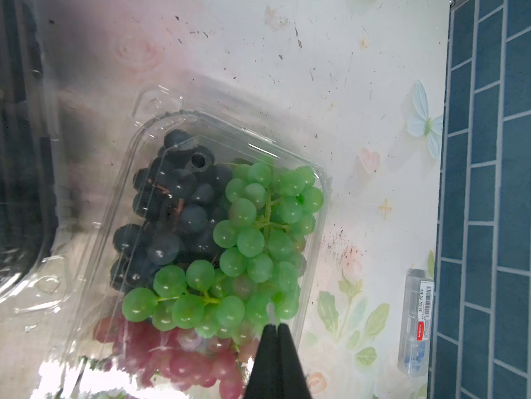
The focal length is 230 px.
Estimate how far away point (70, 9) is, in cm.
18.5
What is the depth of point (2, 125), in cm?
12.5
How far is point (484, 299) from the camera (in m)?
0.345
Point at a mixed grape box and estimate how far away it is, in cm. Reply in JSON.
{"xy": [217, 239], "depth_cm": 15.0}
